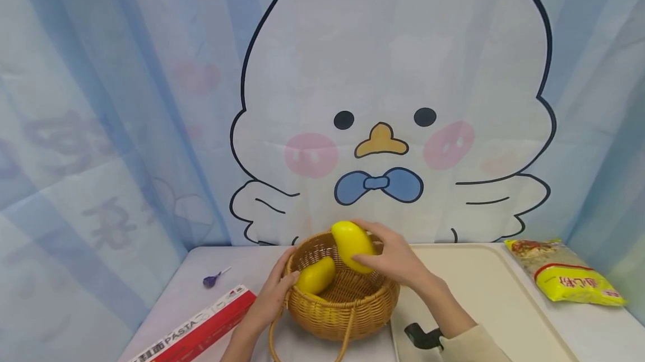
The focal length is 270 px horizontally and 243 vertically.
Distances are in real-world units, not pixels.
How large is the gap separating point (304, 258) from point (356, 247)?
18.5 cm

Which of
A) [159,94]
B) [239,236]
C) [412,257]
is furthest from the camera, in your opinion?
[239,236]

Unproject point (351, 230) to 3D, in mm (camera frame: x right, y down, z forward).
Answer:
(54, 102, 503)

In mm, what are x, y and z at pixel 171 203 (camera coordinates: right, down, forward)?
(-384, 65, 687)

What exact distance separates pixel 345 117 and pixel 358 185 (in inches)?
7.52

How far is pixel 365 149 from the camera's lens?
602mm

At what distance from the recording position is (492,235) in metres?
0.713

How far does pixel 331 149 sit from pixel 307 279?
313 millimetres

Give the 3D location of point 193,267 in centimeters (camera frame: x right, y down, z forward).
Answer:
(-33.1, 24.6, 68.4)

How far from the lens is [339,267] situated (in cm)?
66.8

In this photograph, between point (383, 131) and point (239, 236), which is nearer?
point (383, 131)

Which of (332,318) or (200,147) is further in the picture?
(200,147)

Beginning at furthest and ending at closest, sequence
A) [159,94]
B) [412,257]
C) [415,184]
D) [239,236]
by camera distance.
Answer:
[239,236] > [415,184] > [159,94] > [412,257]

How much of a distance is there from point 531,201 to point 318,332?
58.1 centimetres

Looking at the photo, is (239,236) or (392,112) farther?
(239,236)

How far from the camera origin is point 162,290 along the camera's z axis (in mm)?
638

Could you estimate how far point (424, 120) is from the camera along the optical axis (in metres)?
0.538

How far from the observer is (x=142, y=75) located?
514mm

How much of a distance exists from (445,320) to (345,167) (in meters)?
0.361

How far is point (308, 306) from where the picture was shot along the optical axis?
0.460m

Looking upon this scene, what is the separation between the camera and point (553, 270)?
0.575m

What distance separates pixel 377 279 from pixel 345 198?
0.701 feet

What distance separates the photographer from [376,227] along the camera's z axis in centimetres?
47.4
